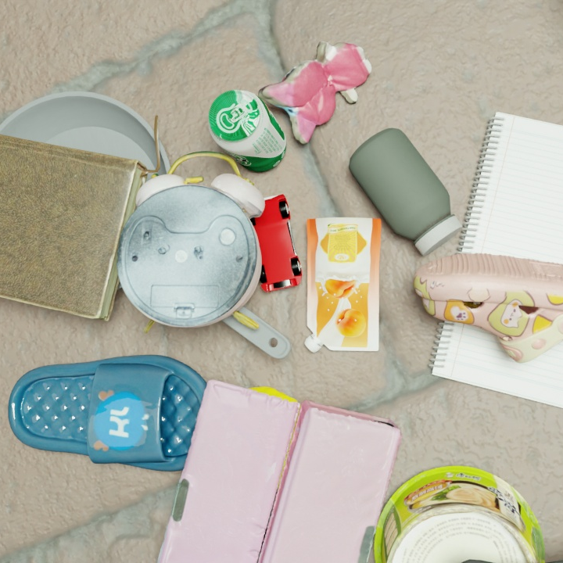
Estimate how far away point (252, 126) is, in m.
0.610
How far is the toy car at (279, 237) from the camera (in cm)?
66.5
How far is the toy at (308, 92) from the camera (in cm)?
66.5
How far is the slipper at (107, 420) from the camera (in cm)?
65.0
